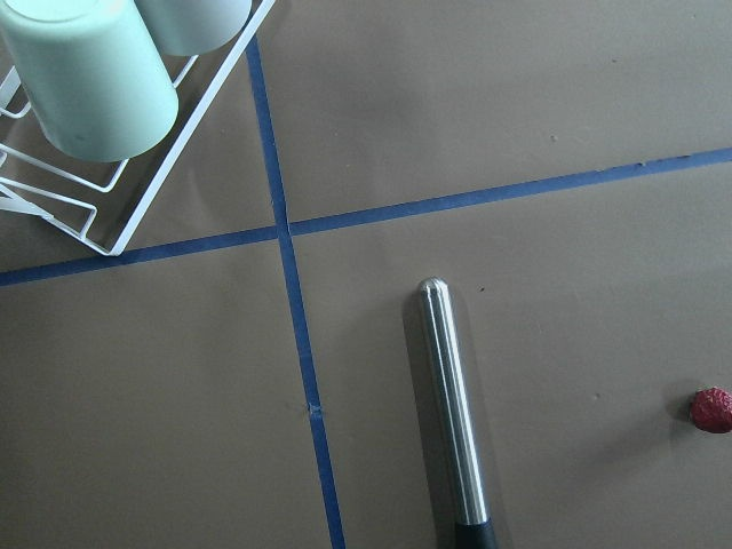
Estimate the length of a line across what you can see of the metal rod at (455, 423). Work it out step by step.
Actual size ≈ 17.4 cm
Edge pixels: (431, 278), (473, 523)
Size in the image = √((473 - 431)² + (523 - 278)²) = 249 px
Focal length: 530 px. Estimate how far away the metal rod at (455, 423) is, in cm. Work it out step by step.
Depth = focal length · actual size / size in the image = 530 · 17.4 / 249 = 37.0 cm
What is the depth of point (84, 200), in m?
0.383
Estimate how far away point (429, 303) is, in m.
0.375
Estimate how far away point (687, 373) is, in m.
0.388
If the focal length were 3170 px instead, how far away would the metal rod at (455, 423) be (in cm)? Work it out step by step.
Depth = focal length · actual size / size in the image = 3170 · 17.4 / 249 = 221.5 cm
